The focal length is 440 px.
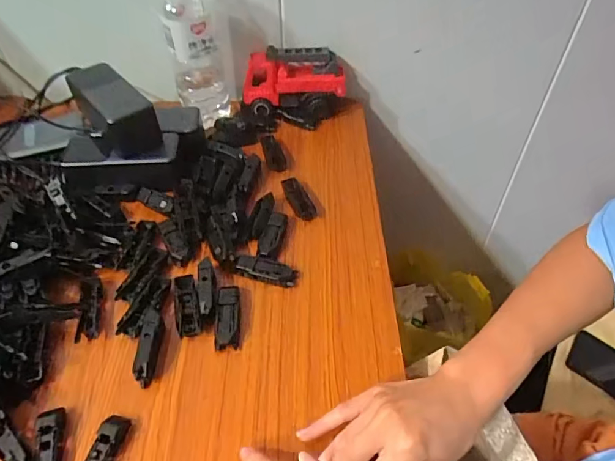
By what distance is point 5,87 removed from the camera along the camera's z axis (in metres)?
0.689

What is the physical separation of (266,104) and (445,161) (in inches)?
14.26

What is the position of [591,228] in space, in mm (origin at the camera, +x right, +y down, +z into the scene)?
(230, -1, 358)

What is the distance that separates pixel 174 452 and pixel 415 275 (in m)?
0.641

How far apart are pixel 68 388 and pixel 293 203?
28.6 cm

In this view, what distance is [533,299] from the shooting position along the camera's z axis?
1.163 feet

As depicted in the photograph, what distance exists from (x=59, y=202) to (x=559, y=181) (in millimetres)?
718

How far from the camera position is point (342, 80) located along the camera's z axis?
602 mm

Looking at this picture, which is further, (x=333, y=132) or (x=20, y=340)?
(x=333, y=132)

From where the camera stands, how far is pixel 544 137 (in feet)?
2.210

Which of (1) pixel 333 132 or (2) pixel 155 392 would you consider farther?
(1) pixel 333 132

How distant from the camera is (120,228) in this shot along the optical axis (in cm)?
48.7

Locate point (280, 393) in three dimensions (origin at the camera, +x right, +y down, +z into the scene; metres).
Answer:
(-0.023, 0.138, 0.374)

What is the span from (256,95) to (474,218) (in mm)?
513

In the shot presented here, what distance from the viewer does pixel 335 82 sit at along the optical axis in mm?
599

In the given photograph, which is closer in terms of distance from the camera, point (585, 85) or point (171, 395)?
point (171, 395)

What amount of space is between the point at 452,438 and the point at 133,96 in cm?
46.4

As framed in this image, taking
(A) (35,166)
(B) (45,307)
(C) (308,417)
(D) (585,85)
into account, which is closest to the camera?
(C) (308,417)

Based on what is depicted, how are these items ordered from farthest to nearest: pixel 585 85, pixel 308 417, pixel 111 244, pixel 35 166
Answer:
pixel 585 85 → pixel 35 166 → pixel 111 244 → pixel 308 417

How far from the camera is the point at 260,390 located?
14.75 inches

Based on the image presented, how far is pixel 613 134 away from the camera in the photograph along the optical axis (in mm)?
675

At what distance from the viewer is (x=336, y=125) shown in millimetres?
610

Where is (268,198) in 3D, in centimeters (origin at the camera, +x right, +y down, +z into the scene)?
(-4.5, -3.7, 50.9)
